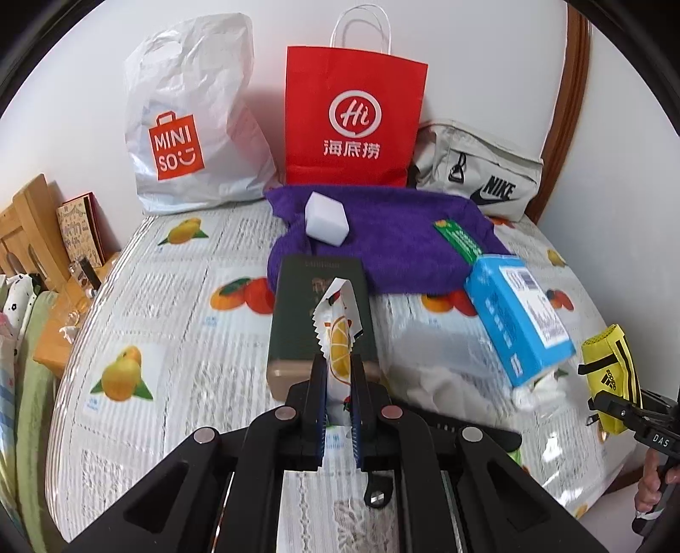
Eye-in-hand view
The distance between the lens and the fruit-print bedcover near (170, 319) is 25 cm.
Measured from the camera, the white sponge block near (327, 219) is 32 cm away.
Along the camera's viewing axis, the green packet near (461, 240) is 38 cm out.
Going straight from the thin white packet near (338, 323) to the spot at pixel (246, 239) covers 26 cm.
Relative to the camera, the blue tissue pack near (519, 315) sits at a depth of 23 cm.
